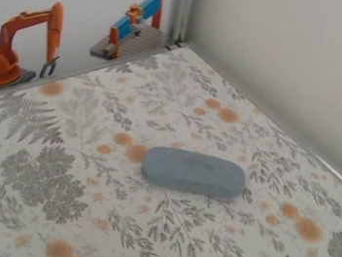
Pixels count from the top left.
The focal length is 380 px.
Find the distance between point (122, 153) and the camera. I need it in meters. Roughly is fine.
0.63 meters
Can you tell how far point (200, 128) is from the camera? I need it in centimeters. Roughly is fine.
70 centimeters
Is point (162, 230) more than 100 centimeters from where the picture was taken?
no
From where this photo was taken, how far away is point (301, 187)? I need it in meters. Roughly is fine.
0.63 meters
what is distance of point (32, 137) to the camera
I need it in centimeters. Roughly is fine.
63 centimeters
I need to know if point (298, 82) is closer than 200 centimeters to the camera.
yes
